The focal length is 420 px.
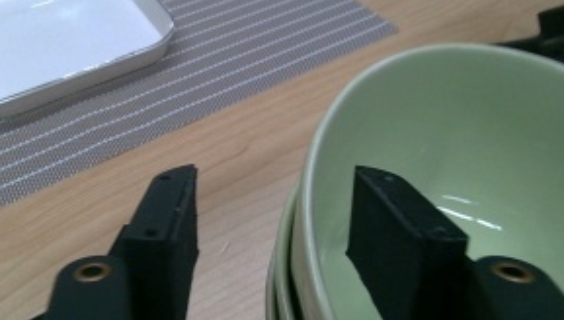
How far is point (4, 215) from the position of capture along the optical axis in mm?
203

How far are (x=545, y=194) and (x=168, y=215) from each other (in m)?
0.153

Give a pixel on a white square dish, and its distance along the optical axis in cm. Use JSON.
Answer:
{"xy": [45, 30], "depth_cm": 29.2}

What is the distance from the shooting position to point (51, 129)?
240mm

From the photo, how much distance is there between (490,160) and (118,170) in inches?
7.13

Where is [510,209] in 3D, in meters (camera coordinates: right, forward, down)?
(0.090, 0.178, 0.020)

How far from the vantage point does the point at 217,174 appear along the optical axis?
9.20 inches

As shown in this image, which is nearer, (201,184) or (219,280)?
(219,280)

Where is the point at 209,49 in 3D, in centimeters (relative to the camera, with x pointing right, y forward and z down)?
(-5.2, 29.9, -7.8)

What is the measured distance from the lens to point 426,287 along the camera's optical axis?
2.98 inches

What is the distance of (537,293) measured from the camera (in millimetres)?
67

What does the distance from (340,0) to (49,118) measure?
0.242 m

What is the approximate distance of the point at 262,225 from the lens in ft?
0.712

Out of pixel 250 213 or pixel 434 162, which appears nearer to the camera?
pixel 434 162

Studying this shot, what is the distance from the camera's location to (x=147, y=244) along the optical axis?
0.071 metres

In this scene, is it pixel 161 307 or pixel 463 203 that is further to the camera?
pixel 463 203

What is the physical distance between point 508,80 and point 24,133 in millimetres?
245

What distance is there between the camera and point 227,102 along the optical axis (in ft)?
0.883
